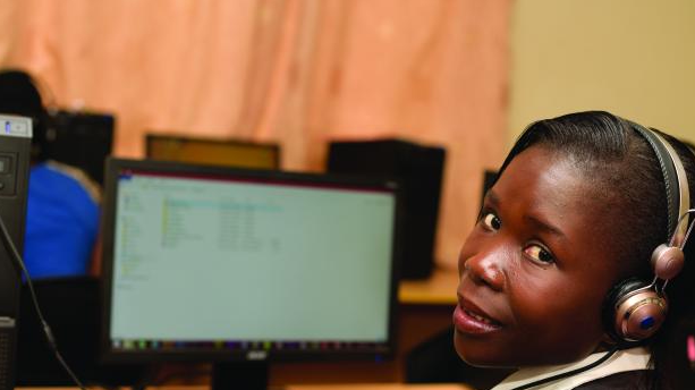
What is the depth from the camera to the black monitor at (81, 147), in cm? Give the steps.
Edge pixels: (97, 112), (98, 184)
Actual size across the line of sight ≈ 19.4 cm
Apparent size = √((98 - 97)² + (184 - 112)²) = 72 px
Focal length ≈ 960 px
Depth = focal length · actual size / apparent size = 960 · 19.4 / 72 = 258.7 cm
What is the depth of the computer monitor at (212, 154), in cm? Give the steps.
Edge pixels: (145, 146), (280, 156)
Actual size across the line of sight ≈ 38.3 cm
Apparent size = √((280 - 145)² + (156 - 146)²) = 135 px
Depth = focal length · actual size / apparent size = 960 · 38.3 / 135 = 272.4 cm
